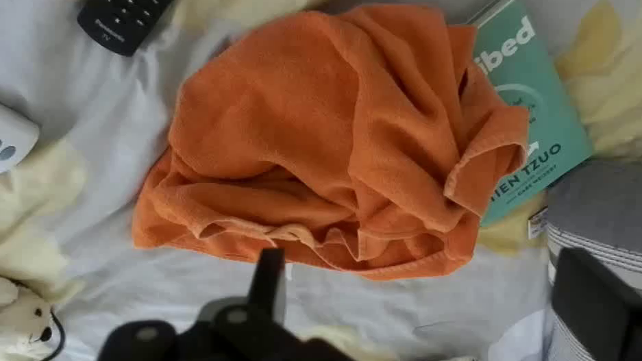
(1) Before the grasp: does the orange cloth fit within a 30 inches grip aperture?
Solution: yep
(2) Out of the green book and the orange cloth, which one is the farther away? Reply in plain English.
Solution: Ranking the green book and the orange cloth by depth, the farther comes out as the green book.
